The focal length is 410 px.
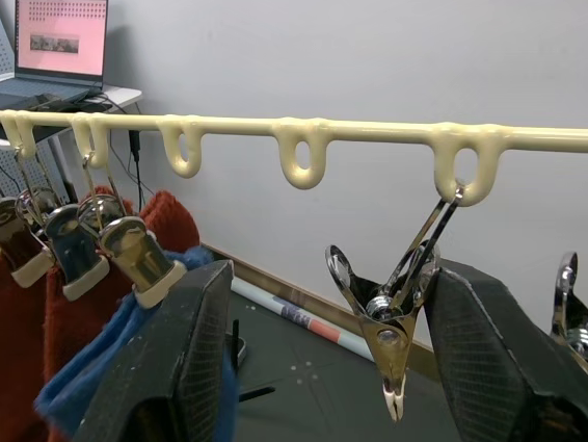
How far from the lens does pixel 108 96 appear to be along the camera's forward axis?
3.363 ft

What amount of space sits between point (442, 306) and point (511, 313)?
20 mm

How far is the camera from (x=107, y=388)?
0.06 metres

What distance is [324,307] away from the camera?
1.20 meters

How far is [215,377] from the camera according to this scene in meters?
0.08

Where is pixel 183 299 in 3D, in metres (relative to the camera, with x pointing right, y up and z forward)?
(-0.021, -0.015, 0.078)

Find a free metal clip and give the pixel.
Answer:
(393, 323)

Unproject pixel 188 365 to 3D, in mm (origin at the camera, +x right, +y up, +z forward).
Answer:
(-17, -23, 65)

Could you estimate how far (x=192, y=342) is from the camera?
0.225ft

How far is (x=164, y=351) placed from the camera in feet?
0.21

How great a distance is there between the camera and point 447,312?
0.290ft

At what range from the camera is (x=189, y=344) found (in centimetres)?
6.8
